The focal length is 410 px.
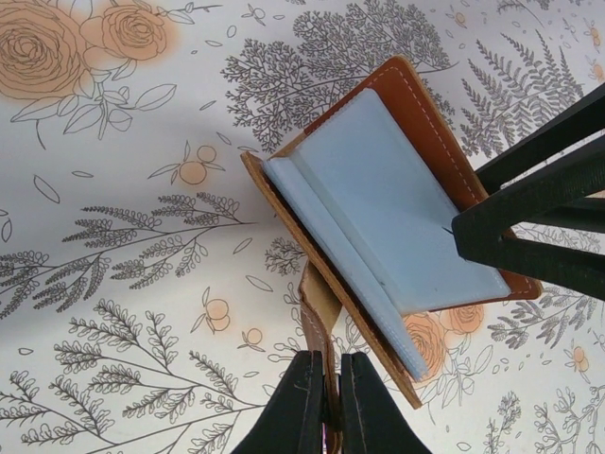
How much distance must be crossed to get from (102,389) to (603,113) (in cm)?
20.8

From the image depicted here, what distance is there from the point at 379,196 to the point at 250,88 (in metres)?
0.10

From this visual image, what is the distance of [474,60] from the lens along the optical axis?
0.27 m

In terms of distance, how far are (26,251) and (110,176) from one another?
4.0 cm

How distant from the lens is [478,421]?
0.726 feet

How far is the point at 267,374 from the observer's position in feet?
0.59

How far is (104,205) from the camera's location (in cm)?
16.7

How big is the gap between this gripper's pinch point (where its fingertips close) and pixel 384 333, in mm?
49

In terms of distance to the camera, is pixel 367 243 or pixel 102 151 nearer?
pixel 367 243

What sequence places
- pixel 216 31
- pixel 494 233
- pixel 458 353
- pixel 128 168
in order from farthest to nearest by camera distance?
1. pixel 458 353
2. pixel 216 31
3. pixel 128 168
4. pixel 494 233

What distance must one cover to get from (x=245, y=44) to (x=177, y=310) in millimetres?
131

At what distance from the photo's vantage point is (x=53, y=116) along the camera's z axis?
16.5cm

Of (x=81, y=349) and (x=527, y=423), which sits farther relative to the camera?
(x=527, y=423)

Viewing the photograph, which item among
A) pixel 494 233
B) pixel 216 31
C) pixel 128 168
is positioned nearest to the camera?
pixel 494 233

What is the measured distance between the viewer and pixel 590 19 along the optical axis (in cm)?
33.9

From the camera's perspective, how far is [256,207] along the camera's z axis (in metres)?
0.19

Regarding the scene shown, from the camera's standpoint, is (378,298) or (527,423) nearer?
(378,298)

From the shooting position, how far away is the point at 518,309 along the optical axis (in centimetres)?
24.8

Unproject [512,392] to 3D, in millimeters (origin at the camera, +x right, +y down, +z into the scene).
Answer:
(125, 98, 235)

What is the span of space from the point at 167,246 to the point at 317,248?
0.235ft

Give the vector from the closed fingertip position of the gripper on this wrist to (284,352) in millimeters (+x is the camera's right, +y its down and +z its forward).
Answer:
(-15, 22, 91)

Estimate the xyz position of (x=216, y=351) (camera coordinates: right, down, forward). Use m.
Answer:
(-0.036, 0.052, 0.175)

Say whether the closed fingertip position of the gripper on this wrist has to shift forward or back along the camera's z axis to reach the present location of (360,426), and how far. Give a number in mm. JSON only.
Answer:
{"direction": "back", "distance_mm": 34}

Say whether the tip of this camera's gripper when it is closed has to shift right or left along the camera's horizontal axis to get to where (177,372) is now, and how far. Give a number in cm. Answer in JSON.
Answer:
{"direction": "left", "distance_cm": 5.7}

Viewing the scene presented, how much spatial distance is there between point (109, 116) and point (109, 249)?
0.181ft

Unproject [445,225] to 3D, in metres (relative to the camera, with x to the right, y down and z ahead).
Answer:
(0.051, -0.001, 0.144)

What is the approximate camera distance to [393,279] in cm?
14.3
